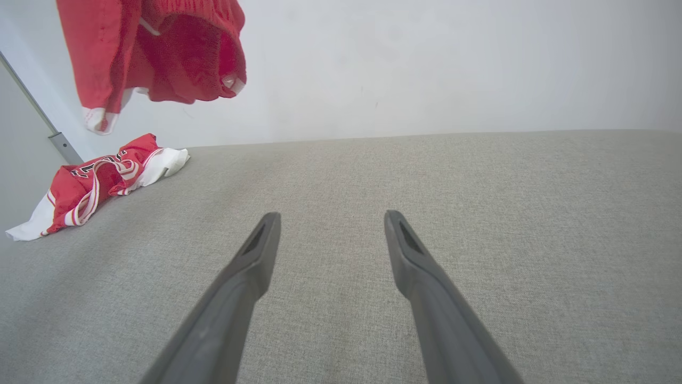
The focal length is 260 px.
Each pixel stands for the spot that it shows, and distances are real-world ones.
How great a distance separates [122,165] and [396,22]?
55.5 cm

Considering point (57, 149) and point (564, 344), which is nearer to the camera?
point (564, 344)

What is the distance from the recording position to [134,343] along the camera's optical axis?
0.698 feet

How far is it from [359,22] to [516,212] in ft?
1.601

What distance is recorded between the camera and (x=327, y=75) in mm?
614

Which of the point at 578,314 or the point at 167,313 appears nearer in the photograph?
the point at 578,314

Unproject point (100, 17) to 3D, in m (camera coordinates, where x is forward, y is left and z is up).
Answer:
(0.176, 0.170, 0.123)

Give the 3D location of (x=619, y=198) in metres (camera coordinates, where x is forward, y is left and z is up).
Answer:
(0.241, -0.270, -0.007)

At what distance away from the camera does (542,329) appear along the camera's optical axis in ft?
0.550

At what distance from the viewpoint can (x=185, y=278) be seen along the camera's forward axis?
0.251 meters

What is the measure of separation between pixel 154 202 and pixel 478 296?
16.17 inches

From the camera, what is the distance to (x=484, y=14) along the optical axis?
0.479m

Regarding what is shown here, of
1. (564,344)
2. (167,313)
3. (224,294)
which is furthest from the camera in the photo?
(167,313)

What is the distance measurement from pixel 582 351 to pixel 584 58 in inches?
22.33

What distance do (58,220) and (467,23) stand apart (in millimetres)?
749

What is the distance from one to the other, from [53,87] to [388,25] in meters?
1.140

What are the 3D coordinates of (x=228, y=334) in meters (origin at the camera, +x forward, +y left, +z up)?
(0.062, 0.027, -0.035)

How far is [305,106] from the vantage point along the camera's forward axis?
0.672 metres

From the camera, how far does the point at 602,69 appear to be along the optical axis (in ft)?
1.554

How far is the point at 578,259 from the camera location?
19.9 cm

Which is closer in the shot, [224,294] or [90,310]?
[224,294]

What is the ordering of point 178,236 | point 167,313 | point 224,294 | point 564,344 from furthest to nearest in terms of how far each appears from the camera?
point 178,236 → point 167,313 → point 564,344 → point 224,294

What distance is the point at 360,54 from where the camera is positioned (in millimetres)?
571
